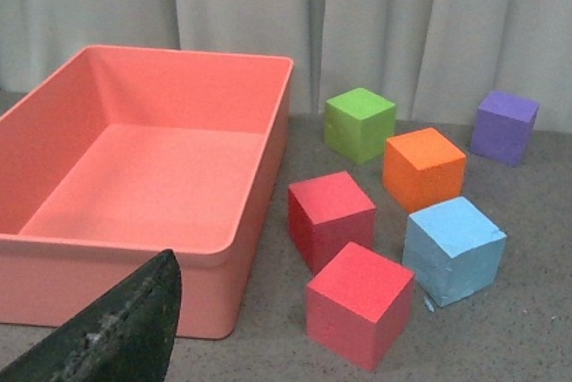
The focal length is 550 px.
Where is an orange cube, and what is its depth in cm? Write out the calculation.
Pixel: (424, 166)
Edge pixels: (383, 179), (466, 158)
Size in the image = sqrt((466 - 383)^2 + (179 - 158)^2) = 86 px
Physical size ≈ 9.0 cm
Distance from the camera = focal length * physical size / size in the image = 550 * 9.0 / 86 = 57.6 cm
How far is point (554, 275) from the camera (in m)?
0.505
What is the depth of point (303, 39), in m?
0.682
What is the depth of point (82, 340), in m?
0.073
